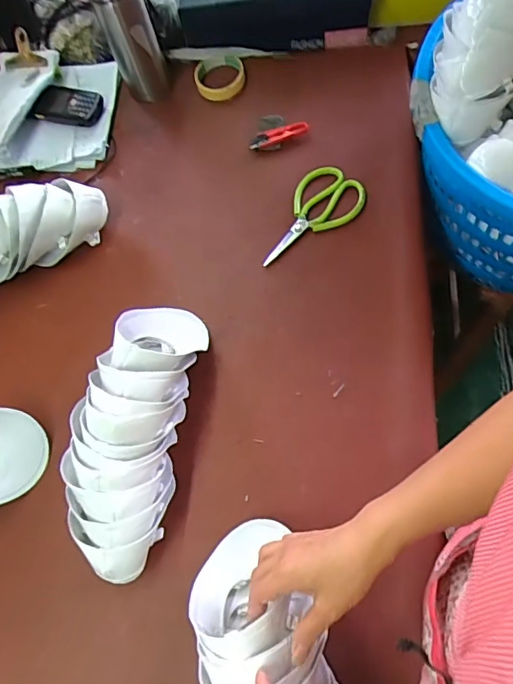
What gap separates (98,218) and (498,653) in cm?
71.3

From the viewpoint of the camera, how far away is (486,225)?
2.259 ft

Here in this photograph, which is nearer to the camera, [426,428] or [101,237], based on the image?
[426,428]

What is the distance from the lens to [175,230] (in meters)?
0.781

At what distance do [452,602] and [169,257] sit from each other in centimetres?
57.3

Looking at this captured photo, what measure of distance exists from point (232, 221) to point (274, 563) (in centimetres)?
50.2

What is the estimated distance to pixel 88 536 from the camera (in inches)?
21.82

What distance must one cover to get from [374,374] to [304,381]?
9.5 centimetres

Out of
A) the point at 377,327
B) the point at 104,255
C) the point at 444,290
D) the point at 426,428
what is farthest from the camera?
the point at 444,290

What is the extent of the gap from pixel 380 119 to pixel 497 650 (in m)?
0.716

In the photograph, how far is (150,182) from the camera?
0.824 meters

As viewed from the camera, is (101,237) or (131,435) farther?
(101,237)

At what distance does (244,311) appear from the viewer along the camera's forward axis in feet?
2.333

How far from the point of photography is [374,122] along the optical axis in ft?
2.540

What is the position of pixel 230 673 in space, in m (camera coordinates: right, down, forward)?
(-0.024, 0.300, 0.452)

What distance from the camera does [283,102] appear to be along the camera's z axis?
81.9 cm

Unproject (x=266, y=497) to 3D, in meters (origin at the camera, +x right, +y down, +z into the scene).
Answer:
(0.013, 0.194, 0.620)

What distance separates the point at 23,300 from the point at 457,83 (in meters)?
0.683

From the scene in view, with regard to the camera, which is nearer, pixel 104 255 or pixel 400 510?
pixel 400 510

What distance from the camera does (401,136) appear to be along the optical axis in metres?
0.767

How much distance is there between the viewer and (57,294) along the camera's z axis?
2.504 feet

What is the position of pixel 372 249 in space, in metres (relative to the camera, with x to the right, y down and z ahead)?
(0.172, -0.138, 0.737)

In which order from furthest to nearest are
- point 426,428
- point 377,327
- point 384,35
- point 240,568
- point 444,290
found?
point 444,290
point 384,35
point 377,327
point 426,428
point 240,568
